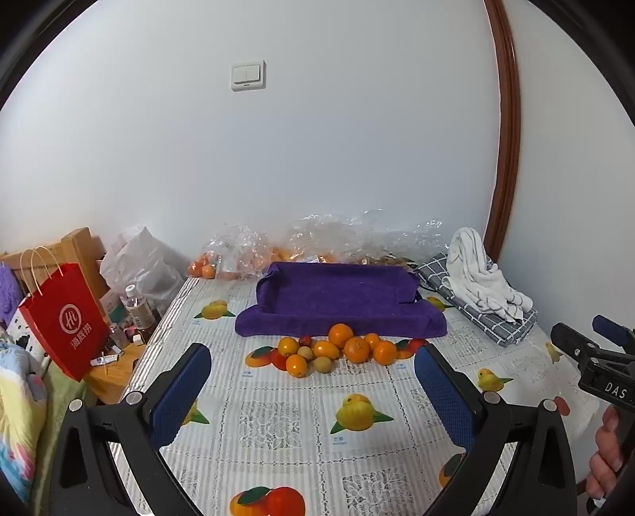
Question: How far do you reckon the purple tray seen at (337, 298) is from pixel (192, 464)? Reply in plain English.
Answer: Roughly 42.1 centimetres.

Question: Is the tablecloth seen at (278, 429) out past 50 centimetres from the camera?
Answer: no

Question: Tell me: pixel (466, 403) or pixel (108, 306), which is nearer the camera? Reply in plain English.
Answer: Pixel (466, 403), I think.

Question: Along the viewing direction, how far away is the purple tray seen at (337, 298)? Reply in plain English.
Answer: The camera is 52.7 centimetres from the purple tray seen at (337, 298).

